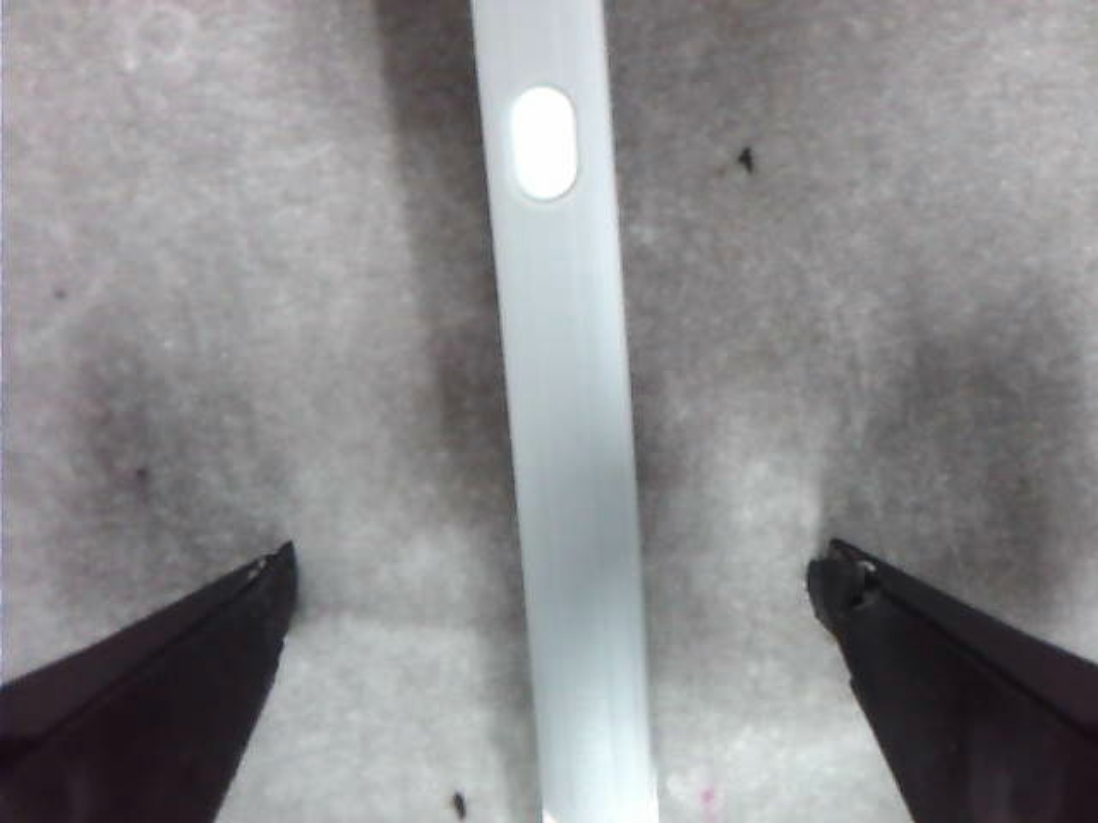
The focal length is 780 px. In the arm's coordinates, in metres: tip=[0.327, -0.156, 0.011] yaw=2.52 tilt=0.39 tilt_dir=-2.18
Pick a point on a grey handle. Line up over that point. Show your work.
Grey handle: pixel (567, 429)
Spot straight below the gripper: (561, 569)
Error right in the picture ≈ 0.002 m
Error up in the picture ≈ 0.023 m
Picture right, in the arm's axes = (cos(yaw), sin(yaw)) = (cos(2.52), sin(2.52)) = (-0.813, 0.582)
Picture up, in the arm's axes = (-sin(yaw), cos(yaw)) = (-0.582, -0.813)
Move = error right * picture right + error up * picture up = 0.002 * (-0.813, 0.582) + 0.023 * (-0.582, -0.813) = (-0.015, -0.018) m
Goal = tip + move = (0.327, -0.156) + (-0.015, -0.018) = (0.312, -0.174) m
Distance to move = sqrt((-0.015)^2 + (-0.018)^2) = 0.023 m
Lined up before moving (within 0.02 m)? 0.023 >= 0.02, so no
